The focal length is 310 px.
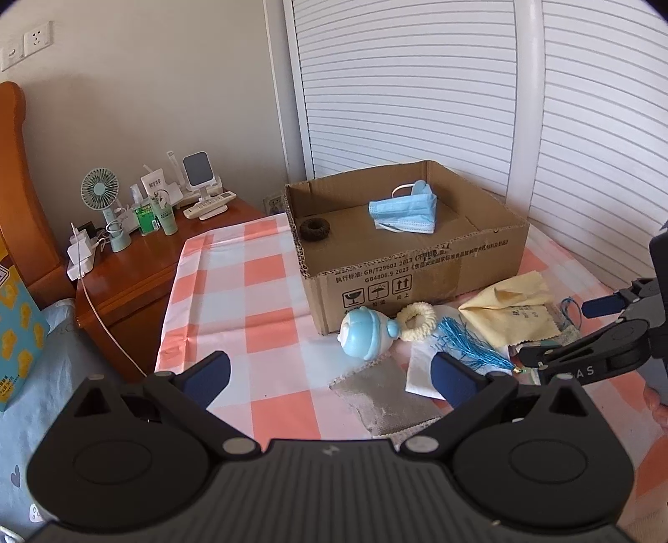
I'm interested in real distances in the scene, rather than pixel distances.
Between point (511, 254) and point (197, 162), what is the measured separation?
0.671 metres

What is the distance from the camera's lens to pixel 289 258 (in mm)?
417

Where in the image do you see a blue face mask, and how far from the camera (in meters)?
(405, 213), 0.378 meters

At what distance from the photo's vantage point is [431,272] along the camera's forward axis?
0.285 meters

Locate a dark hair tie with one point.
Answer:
(315, 229)

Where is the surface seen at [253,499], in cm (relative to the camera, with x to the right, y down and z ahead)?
(-1.2, 3.5, 4.0)

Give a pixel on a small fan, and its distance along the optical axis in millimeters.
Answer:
(100, 196), 562 millimeters

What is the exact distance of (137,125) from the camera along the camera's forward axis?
67.8 centimetres

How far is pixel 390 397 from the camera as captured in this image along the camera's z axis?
22.2cm

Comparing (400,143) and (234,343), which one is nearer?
(234,343)

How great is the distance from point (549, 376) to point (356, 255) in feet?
0.842

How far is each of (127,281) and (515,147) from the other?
0.753 meters

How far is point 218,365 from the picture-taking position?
124 millimetres

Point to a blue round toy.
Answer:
[363, 338]

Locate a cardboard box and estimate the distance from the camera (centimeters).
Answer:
(418, 272), 27.9 centimeters

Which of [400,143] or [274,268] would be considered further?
[400,143]

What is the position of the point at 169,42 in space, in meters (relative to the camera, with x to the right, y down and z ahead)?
(-0.455, -0.672, 0.604)

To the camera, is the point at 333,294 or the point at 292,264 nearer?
the point at 333,294

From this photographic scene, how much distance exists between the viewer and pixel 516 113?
39.0 centimetres

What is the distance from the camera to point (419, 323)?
283 mm

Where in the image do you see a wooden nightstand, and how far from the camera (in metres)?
[138,272], 0.542 metres

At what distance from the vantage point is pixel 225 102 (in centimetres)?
81.1

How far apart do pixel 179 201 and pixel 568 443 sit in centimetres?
85.4
